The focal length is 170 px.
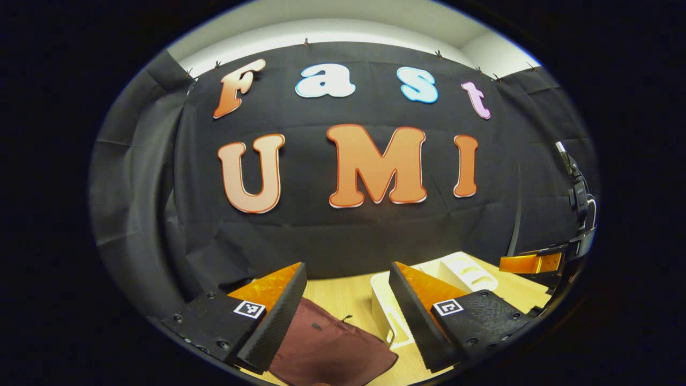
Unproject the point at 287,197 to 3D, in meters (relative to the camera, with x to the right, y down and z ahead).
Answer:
(-0.190, 0.006, 0.571)

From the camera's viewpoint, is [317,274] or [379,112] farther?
[317,274]

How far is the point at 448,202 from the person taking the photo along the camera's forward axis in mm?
579

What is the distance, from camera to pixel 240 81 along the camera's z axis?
0.48 m

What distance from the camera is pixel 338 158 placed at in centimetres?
55.0

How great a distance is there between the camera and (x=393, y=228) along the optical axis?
599mm

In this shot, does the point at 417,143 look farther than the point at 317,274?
No

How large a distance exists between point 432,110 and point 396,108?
15.3 centimetres

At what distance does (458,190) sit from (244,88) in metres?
0.99

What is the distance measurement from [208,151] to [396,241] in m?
0.86

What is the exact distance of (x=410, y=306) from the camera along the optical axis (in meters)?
0.08

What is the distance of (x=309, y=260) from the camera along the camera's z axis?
0.62 m

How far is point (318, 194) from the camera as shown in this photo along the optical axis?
574mm

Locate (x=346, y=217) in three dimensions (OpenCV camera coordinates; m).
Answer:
(0.014, 0.086, 0.592)

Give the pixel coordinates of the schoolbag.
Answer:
(327, 351)

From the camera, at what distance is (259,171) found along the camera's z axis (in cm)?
55.1

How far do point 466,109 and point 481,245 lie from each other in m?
0.76
